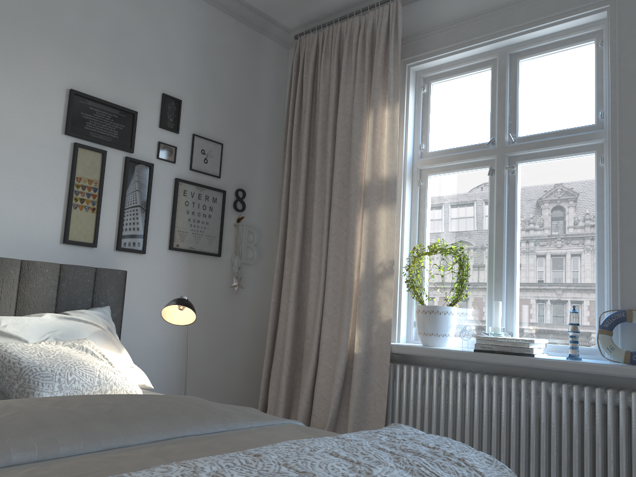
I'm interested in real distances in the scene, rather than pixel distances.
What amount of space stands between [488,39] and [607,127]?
0.80 metres

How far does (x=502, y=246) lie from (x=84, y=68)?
2296 mm

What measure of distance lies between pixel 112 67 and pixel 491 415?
8.46 feet

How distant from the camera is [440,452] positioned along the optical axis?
1.23 metres

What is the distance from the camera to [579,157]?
8.70 ft

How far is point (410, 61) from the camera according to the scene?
3203 mm

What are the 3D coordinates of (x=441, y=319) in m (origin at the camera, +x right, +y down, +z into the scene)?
(0.62, 0.36, 2.79)

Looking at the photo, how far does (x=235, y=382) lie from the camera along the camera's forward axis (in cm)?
345

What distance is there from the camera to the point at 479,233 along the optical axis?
294cm

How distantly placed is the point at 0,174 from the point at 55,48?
2.26 feet

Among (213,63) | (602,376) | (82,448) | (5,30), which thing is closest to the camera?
(82,448)

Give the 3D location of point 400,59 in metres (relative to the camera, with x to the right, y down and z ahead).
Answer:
(0.45, -1.03, 3.00)

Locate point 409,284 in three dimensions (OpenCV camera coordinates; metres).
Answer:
(0.50, 0.19, 3.02)

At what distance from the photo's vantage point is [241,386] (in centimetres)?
349

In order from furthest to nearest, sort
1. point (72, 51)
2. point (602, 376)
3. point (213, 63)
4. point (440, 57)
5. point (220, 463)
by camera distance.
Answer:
point (213, 63) > point (440, 57) > point (72, 51) > point (602, 376) > point (220, 463)

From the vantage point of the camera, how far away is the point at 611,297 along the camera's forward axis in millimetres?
2376

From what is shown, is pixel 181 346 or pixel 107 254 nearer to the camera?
pixel 107 254

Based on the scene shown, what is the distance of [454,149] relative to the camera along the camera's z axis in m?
3.07

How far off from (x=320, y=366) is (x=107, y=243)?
51.2 inches

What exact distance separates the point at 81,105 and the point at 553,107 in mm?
2365

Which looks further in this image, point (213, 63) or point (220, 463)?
point (213, 63)

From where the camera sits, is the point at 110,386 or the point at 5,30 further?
the point at 5,30

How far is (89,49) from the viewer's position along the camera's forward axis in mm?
2802
